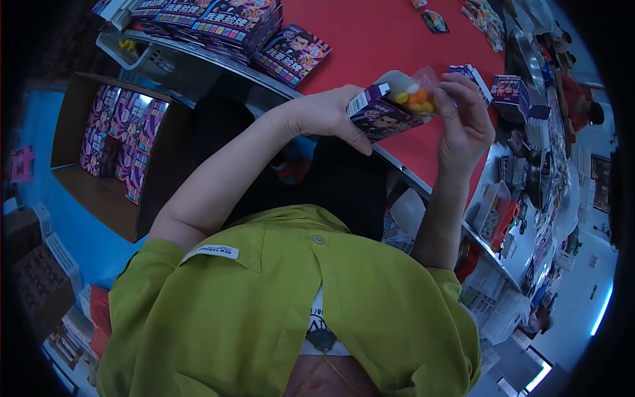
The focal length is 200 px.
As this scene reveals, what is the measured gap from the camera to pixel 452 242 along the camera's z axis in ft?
0.83

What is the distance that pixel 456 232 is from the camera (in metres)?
0.25

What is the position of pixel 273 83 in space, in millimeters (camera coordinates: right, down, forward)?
(-62, -176, 271)

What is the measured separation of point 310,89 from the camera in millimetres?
287

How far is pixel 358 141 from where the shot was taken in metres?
0.22

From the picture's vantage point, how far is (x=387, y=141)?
1.19 meters

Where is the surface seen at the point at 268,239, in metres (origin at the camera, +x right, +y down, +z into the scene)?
(-0.044, 0.040, 0.193)

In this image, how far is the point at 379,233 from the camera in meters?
0.43

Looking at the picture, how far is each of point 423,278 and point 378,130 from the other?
0.19m

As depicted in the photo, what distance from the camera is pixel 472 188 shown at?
0.39m

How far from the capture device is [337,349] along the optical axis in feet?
0.46

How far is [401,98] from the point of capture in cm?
17.6

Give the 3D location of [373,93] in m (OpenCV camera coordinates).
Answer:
(0.057, -0.101, 0.171)

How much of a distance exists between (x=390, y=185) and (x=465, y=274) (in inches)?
30.38
